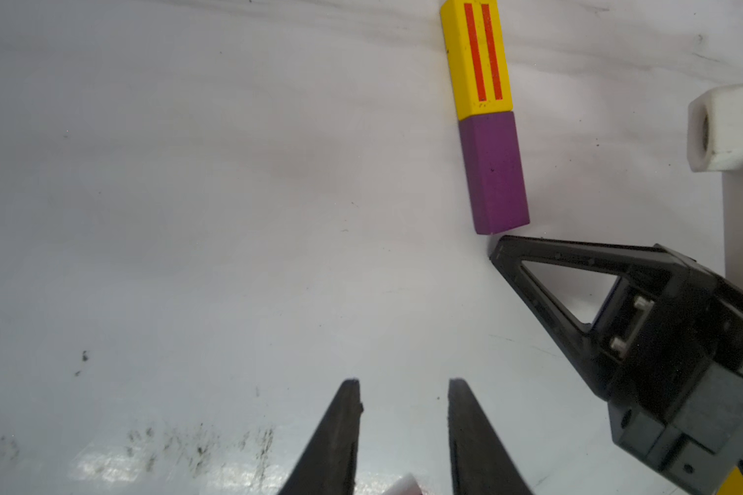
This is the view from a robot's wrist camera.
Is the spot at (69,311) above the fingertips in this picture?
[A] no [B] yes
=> B
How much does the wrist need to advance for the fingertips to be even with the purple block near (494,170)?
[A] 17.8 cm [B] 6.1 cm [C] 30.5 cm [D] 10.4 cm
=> D
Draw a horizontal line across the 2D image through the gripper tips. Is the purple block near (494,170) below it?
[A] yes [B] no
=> B
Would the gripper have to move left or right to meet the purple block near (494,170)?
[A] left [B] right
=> B
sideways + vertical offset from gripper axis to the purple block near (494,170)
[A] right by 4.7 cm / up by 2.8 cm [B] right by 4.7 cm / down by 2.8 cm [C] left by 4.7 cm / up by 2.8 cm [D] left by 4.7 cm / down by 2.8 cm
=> A
